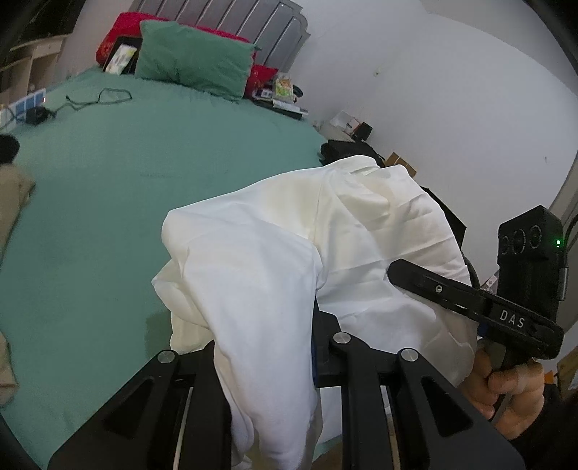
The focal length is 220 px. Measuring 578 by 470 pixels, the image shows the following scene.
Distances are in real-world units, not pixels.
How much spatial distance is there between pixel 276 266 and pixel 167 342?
0.15m

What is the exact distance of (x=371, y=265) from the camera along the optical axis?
0.12 metres

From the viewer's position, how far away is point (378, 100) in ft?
6.30

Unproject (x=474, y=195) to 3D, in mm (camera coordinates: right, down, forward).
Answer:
(1515, -325, 1302)

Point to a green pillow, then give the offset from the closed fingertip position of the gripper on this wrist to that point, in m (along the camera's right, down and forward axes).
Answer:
(195, 62), offset (-0.429, -0.851, 0.613)

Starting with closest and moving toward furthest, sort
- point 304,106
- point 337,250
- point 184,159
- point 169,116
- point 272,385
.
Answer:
1. point 272,385
2. point 337,250
3. point 184,159
4. point 169,116
5. point 304,106

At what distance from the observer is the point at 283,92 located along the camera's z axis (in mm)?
1170

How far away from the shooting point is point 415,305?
0.381 ft

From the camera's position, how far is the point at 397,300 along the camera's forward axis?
117 mm

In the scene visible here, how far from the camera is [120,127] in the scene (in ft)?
1.15

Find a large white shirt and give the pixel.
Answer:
[289, 253]

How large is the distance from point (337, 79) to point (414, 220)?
2.23 metres

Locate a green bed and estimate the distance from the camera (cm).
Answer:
(109,203), 22.4 cm

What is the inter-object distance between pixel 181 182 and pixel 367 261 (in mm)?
320

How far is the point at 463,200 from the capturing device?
1383mm

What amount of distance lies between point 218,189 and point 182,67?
887mm

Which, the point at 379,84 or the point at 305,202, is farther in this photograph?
the point at 379,84

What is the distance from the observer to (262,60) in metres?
1.33

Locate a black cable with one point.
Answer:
(101,99)

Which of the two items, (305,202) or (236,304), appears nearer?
(236,304)

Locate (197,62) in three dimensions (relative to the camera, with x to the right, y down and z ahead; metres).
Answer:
(-0.421, -0.815, 0.748)
